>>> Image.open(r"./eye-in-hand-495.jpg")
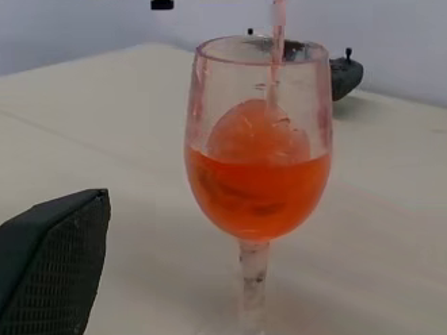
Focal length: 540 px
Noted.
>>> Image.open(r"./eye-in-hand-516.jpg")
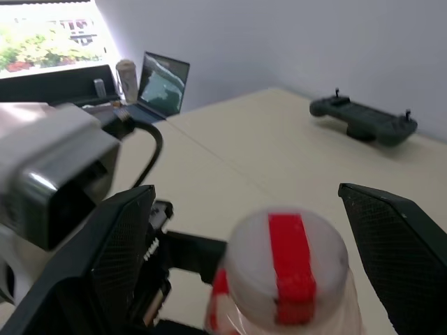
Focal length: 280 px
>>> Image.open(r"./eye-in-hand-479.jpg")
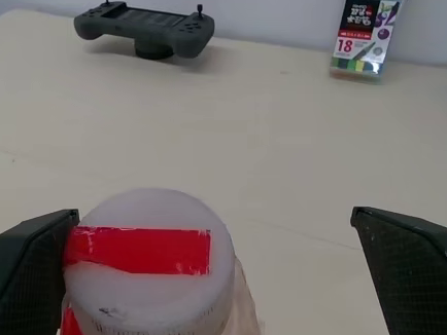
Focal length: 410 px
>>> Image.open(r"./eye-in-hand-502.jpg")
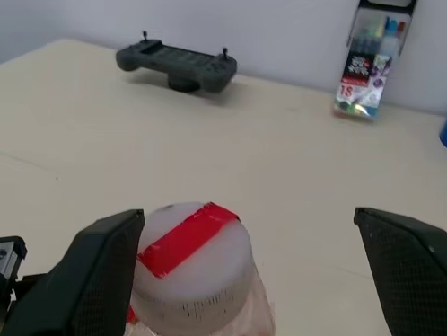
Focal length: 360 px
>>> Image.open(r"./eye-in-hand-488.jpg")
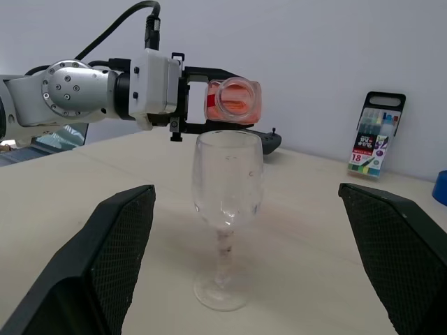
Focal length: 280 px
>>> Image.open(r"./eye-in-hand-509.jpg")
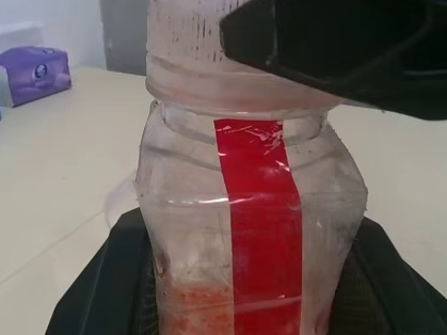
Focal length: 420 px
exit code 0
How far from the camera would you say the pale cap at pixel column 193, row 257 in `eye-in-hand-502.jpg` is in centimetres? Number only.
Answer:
10.0
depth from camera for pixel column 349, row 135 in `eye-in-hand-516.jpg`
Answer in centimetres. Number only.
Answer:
58.6
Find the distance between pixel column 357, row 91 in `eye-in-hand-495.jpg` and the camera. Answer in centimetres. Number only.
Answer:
74.9
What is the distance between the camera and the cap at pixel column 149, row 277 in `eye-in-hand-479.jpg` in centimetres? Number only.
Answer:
8.1
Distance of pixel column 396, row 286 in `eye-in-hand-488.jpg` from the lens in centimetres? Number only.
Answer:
7.1
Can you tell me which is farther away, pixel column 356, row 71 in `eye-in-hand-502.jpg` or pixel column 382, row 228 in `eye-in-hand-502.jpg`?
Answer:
pixel column 356, row 71 in `eye-in-hand-502.jpg`
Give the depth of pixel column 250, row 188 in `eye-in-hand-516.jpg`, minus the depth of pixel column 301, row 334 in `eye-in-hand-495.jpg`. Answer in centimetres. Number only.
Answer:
13.5
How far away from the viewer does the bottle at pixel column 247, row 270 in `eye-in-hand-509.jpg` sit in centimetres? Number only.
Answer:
6.5
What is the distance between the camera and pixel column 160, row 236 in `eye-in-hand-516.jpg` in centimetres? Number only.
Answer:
15.6
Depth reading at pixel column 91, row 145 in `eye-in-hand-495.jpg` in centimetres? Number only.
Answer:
56.0
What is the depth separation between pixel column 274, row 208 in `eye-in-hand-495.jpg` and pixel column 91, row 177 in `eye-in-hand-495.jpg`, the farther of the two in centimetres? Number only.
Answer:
24.1
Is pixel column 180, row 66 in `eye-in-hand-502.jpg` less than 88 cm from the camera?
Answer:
Yes
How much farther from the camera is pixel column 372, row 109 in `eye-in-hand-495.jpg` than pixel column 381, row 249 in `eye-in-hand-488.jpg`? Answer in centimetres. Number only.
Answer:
61.0
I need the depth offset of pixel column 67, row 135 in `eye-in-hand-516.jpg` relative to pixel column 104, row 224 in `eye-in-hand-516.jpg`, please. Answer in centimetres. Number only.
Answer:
3.7
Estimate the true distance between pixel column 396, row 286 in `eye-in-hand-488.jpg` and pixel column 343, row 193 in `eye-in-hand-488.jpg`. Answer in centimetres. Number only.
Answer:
3.9
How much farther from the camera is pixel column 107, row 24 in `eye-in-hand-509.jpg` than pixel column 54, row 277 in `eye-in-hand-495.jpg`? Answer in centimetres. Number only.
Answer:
76.8
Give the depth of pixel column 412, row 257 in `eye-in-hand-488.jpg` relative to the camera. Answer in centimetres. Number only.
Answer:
6.6
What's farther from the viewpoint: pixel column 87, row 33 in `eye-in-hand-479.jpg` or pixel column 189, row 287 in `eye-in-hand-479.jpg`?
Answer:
pixel column 87, row 33 in `eye-in-hand-479.jpg`
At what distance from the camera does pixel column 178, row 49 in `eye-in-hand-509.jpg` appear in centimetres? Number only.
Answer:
6.2
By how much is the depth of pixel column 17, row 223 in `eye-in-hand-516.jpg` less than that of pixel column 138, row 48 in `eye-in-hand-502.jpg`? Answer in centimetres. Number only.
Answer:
52.2
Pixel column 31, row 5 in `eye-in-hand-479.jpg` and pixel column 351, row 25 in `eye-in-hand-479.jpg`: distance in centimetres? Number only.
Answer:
59.5
